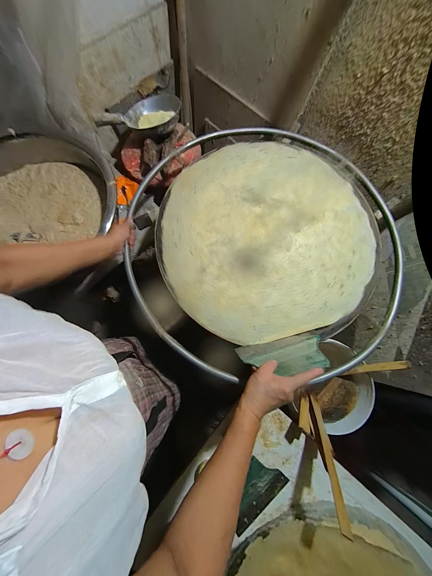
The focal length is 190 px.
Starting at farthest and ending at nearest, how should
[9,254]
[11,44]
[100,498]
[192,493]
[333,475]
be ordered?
[11,44] → [333,475] → [9,254] → [192,493] → [100,498]

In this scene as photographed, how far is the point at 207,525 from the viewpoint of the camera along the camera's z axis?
0.245 m

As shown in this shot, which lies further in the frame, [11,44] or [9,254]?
[11,44]

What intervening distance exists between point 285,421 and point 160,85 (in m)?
1.492

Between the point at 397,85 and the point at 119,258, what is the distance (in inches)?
39.87

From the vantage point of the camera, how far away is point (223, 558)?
0.224m

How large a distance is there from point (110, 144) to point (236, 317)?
1.060 meters

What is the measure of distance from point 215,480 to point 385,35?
1059mm

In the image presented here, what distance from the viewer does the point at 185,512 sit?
0.258 metres

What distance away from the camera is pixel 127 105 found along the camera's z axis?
2.646ft

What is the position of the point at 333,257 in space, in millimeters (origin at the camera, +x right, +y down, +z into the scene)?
(335, -88, 528)

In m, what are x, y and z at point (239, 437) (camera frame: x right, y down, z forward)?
(0.039, 0.242, 0.302)

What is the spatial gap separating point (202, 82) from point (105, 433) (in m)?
1.403

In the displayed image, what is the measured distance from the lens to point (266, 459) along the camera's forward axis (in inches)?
22.50

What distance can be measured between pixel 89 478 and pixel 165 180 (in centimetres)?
87.6

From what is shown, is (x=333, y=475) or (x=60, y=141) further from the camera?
(x=60, y=141)

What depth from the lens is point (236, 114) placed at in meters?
0.916

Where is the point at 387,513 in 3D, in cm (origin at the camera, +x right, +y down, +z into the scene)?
(50.8, 66.5, 55.0)

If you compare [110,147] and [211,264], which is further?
[110,147]

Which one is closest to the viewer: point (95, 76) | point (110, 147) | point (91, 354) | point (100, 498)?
point (100, 498)

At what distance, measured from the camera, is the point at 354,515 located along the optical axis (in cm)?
53.6

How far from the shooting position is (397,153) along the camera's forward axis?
619mm

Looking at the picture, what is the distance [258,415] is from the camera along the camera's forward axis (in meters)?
0.324
